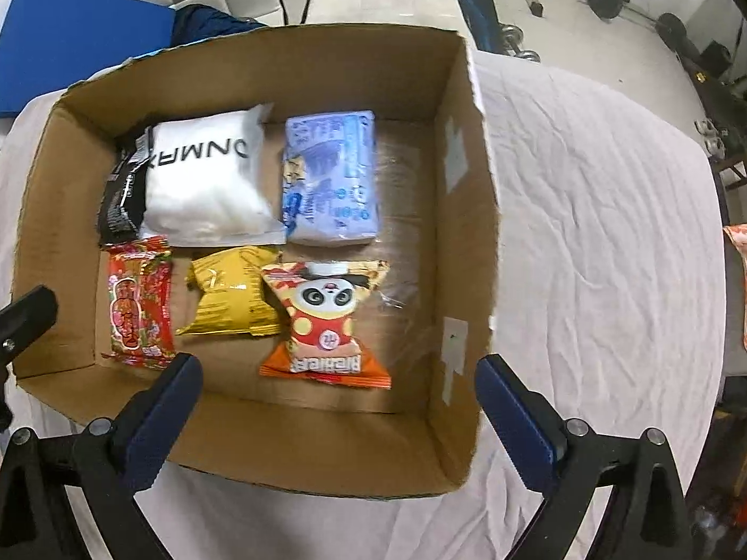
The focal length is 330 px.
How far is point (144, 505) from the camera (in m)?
0.23
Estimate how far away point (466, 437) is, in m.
0.13
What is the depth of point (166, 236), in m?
0.23
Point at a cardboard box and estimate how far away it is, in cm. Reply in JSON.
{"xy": [308, 437], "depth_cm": 18.3}
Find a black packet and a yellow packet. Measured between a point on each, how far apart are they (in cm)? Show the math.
Black packet: pixel (120, 214), depth ≈ 23.0 cm
Yellow packet: pixel (232, 305), depth ≈ 20.4 cm
Difference across the image ≈ 13.3 cm
Depth difference = 23.0 − 20.4 = 2.6 cm
Straight-line distance = √(difference across the image² + depth difference²) = √(13.3² + 2.6²) = 13.6 cm
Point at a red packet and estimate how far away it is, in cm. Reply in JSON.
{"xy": [141, 266], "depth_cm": 22.3}
